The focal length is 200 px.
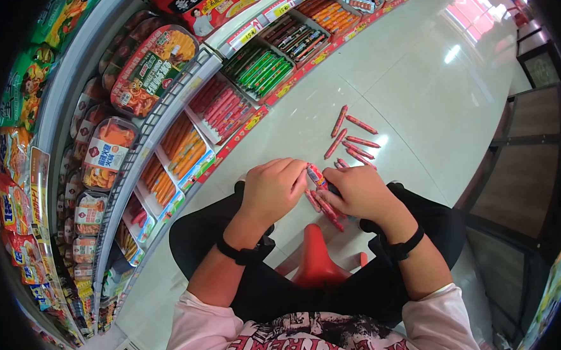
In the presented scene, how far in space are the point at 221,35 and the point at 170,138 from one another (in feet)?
1.78

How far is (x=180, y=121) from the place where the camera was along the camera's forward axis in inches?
28.17

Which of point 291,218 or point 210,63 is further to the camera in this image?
point 291,218

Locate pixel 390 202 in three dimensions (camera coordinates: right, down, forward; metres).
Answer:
(0.185, 0.045, 0.289)

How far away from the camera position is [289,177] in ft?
1.01

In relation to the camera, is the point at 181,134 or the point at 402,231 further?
the point at 181,134

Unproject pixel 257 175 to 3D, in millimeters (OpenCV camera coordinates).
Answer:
(-38, 1, 318)

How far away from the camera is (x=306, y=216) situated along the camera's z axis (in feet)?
2.84

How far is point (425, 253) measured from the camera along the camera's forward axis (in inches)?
10.02

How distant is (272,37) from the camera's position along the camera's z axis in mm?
651

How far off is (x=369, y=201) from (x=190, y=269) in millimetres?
428

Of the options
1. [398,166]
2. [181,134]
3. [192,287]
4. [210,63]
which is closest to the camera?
[192,287]

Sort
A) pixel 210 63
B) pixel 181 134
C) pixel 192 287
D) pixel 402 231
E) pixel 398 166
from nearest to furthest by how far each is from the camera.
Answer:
pixel 402 231 → pixel 192 287 → pixel 210 63 → pixel 181 134 → pixel 398 166

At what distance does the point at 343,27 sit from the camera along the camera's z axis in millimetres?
596

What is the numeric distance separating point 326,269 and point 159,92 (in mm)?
719

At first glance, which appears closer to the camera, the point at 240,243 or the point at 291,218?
the point at 240,243

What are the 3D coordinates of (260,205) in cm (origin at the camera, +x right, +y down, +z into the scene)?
(-3.2, 4.8, 30.8)

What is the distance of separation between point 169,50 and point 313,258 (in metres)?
0.76

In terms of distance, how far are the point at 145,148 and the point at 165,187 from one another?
408 millimetres

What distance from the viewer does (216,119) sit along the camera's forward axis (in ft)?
2.35

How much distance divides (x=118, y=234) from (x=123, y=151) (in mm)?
747

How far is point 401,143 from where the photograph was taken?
0.81 meters

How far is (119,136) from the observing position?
1.118 ft
